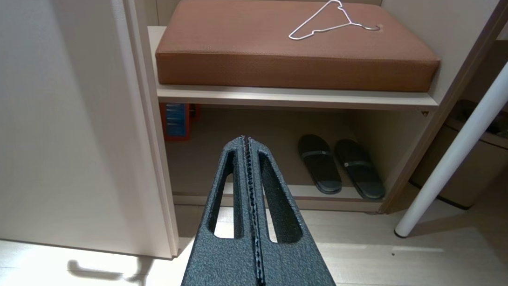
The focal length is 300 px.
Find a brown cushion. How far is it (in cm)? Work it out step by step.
Position in the image: (288, 47)
Endpoints: (160, 40), (430, 49)
Span in pixels = √((430 − 160)² + (49 − 40)²) = 270 px
Physical span ≈ 67.9 cm
Depth = focal length × physical span ÷ span in pixels = 300 × 67.9 ÷ 270 = 75.4 cm
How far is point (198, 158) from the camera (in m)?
1.123
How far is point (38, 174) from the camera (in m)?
0.707
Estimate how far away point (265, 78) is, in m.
0.763
